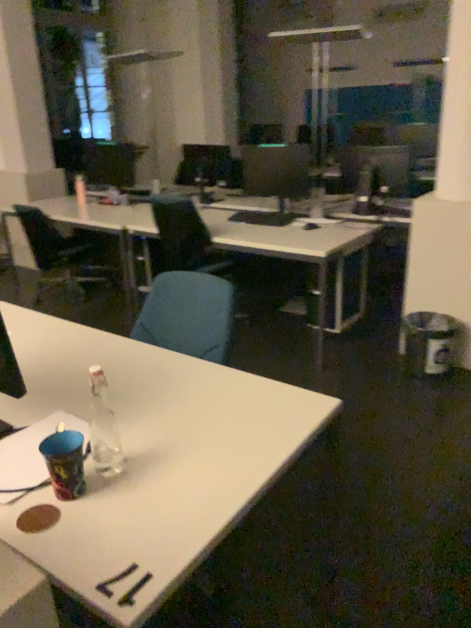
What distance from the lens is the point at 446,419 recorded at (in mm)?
2586

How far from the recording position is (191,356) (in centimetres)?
181

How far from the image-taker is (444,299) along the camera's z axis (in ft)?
9.95

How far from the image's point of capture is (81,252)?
14.6ft

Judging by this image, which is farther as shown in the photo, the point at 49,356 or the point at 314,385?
the point at 314,385

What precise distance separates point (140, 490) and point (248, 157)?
3.10 meters

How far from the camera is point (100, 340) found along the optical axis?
1.83 metres

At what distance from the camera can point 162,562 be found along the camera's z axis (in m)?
0.92

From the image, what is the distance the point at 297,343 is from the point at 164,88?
2492 millimetres

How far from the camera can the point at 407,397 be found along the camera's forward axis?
279 cm

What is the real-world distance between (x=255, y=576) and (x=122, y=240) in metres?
2.72

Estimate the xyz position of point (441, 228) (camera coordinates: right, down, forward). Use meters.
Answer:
(1.15, -0.44, 2.92)

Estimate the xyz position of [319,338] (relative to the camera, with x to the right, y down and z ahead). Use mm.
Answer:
(538, 200, 3340)

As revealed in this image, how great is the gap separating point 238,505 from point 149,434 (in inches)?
13.1

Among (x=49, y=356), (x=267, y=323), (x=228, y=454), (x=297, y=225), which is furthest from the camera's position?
(x=267, y=323)

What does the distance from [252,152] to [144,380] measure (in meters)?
2.65

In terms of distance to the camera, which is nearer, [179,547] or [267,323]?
[179,547]

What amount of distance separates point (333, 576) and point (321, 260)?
1811mm

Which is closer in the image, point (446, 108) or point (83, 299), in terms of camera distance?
point (446, 108)

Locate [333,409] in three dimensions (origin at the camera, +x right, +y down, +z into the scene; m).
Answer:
(0.27, 0.28, 1.42)

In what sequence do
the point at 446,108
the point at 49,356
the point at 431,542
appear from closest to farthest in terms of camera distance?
the point at 49,356
the point at 431,542
the point at 446,108

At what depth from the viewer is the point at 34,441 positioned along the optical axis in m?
1.26

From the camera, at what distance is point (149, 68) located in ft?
14.4
